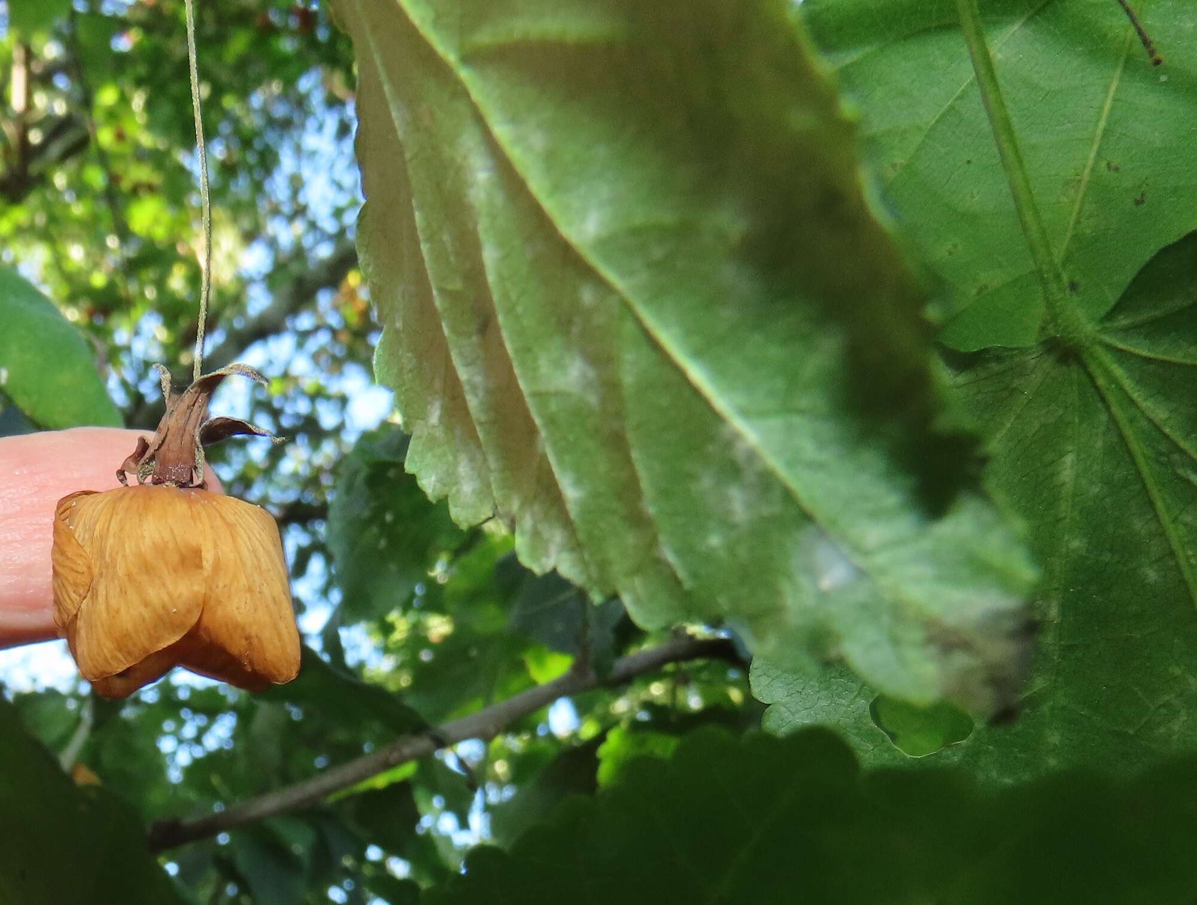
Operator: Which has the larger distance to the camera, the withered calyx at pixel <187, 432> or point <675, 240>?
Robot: The withered calyx at pixel <187, 432>.
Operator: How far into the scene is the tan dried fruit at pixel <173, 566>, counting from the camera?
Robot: 10.6 cm.
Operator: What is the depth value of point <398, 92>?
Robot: 9.3 cm.
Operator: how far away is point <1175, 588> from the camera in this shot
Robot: 10.2 cm.
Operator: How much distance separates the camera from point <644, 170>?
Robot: 8.3 cm.
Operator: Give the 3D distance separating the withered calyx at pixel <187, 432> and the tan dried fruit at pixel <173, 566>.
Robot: 1.5 cm.
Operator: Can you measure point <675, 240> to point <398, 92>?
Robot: 2.1 cm.
